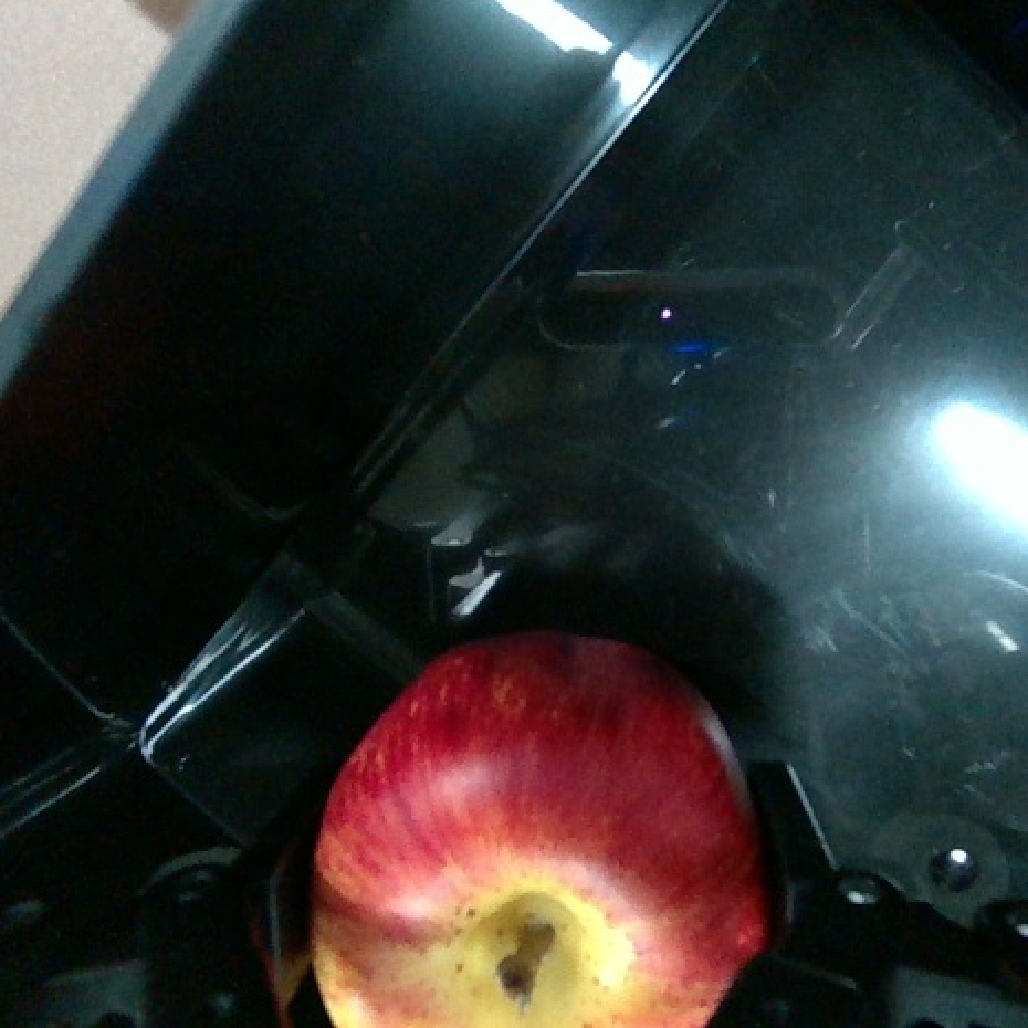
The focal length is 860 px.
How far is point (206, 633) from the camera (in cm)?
18.4
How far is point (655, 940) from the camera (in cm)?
11.5
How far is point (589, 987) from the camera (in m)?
0.117
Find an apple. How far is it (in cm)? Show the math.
Pixel: (540, 861)
Edges: (321, 831), (757, 831)
Apparent size = 757 - 321 = 436 px
Actual size ≈ 6.3 cm
Depth = focal length · actual size / apparent size = 860 · 6.3 / 436 = 12.4 cm
